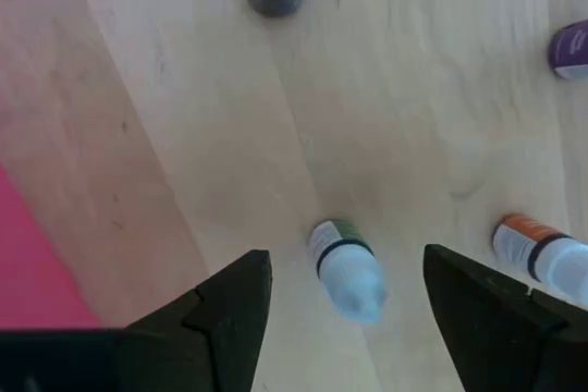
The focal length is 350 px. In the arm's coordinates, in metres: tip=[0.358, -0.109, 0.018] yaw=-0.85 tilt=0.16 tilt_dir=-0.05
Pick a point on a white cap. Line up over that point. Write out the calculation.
White cap: pixel (580, 273)
Where the gripper would land: (349, 257)
Offset right in the picture ≈ 0.068 m
Offset up in the picture ≈ -0.003 m
Picture right, in the arm's axes = (cos(yaw), sin(yaw)) = (cos(-0.85), sin(-0.85)) = (0.660, -0.751)
Picture up, in the arm's axes = (-sin(yaw), cos(yaw)) = (0.751, 0.660)
Move = offset right · picture right + offset up · picture up = 0.068 · (0.660, -0.751) + (-0.003) · (0.751, 0.660) = (0.043, -0.053) m
Target = tip + move = (0.358, -0.109) + (0.043, -0.053) = (0.401, -0.162) m
Distance to move = √(0.043² + (-0.053)²) = 0.068 m
Lined up before the move (within 0.02 m)? 0.068 ≥ 0.02, so no
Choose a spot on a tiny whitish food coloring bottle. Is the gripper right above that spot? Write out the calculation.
Tiny whitish food coloring bottle: pixel (539, 250)
Where the gripper would land: (349, 257)
Offset right in the picture ≈ 0.065 m
Offset up in the picture ≈ -0.001 m
Picture right, in the arm's axes = (cos(yaw), sin(yaw)) = (cos(-0.85), sin(-0.85)) = (0.660, -0.751)
Picture up, in the arm's axes = (-sin(yaw), cos(yaw)) = (0.751, 0.660)
Move = offset right · picture right + offset up · picture up = 0.065 · (0.660, -0.751) + (-0.001) · (0.751, 0.660) = (0.042, -0.049) m
Target = tip + move = (0.358, -0.109) + (0.042, -0.049) = (0.400, -0.158) m
Distance to move = √(0.042² + (-0.049)²) = 0.065 m
Lined up (within 0.02 m)? 0.065 ≥ 0.02, so no
